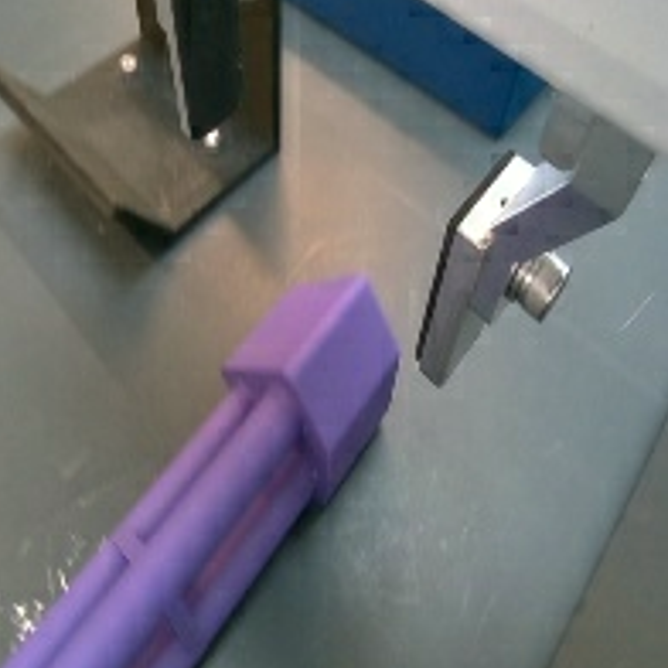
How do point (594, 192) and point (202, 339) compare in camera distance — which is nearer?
point (594, 192)

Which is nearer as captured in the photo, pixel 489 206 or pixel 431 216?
pixel 489 206

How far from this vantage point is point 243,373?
0.190 metres

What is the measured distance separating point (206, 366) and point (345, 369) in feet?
0.258

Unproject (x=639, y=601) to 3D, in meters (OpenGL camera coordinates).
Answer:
(0.097, -0.064, -0.179)

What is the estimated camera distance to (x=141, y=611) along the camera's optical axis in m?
0.143

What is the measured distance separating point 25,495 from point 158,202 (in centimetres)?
12.1

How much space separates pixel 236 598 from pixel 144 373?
88 mm

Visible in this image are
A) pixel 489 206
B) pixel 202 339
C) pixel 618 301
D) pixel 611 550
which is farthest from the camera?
pixel 618 301

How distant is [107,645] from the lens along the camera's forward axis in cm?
13.8

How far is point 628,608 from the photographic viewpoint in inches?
7.03

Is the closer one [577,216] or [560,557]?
[577,216]

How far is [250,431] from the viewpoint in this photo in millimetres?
167

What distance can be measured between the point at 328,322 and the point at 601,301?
15.7 cm

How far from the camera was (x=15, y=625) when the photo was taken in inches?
6.88

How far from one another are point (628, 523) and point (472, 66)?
0.640 feet

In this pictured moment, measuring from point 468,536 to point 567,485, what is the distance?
4.5cm

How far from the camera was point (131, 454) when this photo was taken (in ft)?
0.680

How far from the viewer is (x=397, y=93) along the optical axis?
330 millimetres

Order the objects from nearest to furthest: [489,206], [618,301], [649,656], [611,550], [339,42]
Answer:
1. [489,206]
2. [649,656]
3. [611,550]
4. [618,301]
5. [339,42]

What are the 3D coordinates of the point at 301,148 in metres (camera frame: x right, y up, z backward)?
(-0.019, 0.079, -0.300)

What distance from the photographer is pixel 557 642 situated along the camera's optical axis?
0.190 m

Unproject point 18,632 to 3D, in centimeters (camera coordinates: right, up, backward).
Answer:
(-10.8, -7.7, -17.4)
